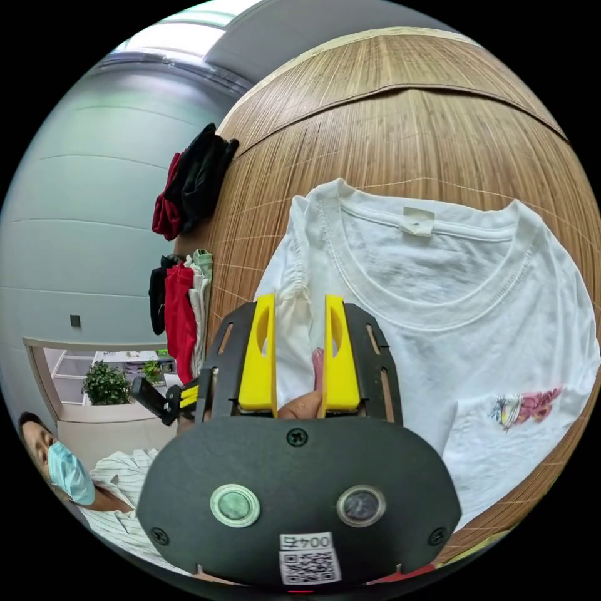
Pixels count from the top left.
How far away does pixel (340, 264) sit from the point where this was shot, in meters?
0.176 meters

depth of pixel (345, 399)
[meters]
0.061 meters

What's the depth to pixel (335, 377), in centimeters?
6.8 centimeters

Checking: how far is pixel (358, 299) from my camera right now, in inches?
6.5 inches

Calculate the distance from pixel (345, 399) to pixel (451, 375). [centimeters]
11.5 centimeters

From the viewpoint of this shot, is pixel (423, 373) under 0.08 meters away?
no

